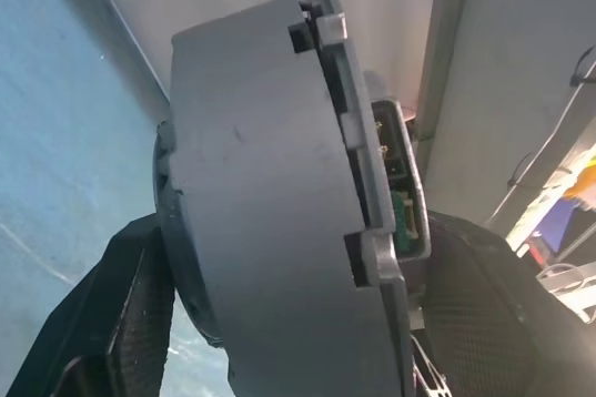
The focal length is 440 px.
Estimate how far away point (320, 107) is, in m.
0.07
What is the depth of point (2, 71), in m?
0.22
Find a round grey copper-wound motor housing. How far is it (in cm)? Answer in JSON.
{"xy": [271, 185], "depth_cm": 7.2}
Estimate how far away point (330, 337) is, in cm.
7.5
